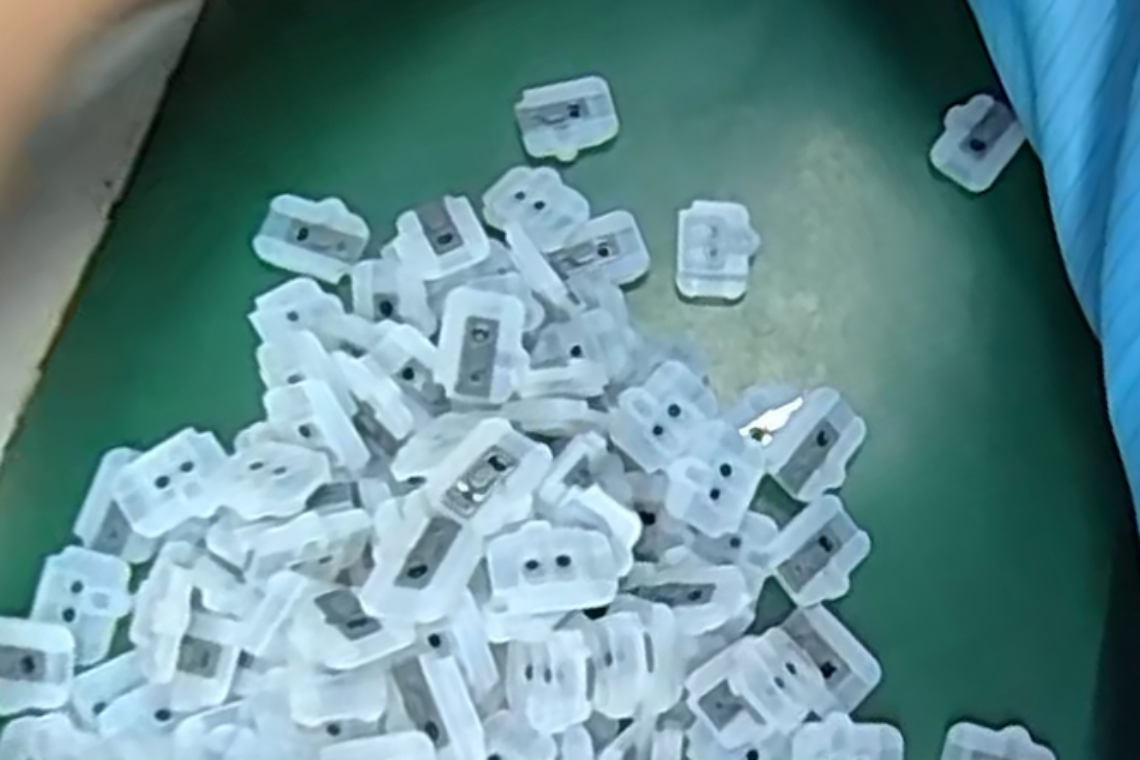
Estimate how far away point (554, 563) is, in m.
0.21
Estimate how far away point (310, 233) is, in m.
0.26
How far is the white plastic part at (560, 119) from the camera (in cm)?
27.3
